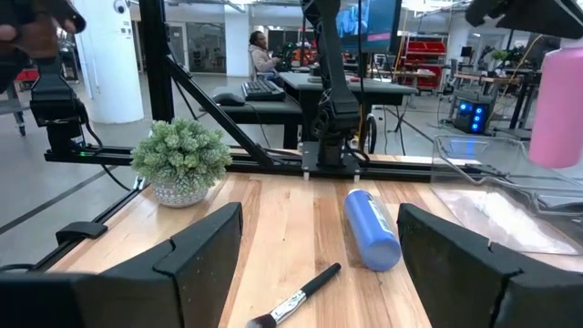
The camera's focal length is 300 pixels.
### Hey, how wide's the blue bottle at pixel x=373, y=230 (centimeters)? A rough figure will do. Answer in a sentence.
The estimated width of the blue bottle at pixel x=373, y=230 is 5 centimeters.

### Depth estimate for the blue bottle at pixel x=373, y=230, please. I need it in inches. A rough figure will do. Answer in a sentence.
From the viewpoint of this photo, the blue bottle at pixel x=373, y=230 is 15 inches away.

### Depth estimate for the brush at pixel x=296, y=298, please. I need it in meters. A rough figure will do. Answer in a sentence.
The brush at pixel x=296, y=298 is at a depth of 0.31 meters.

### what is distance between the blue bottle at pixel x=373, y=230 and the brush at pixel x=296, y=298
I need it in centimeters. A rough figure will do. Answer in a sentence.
The distance of the blue bottle at pixel x=373, y=230 from the brush at pixel x=296, y=298 is about 13 centimeters.

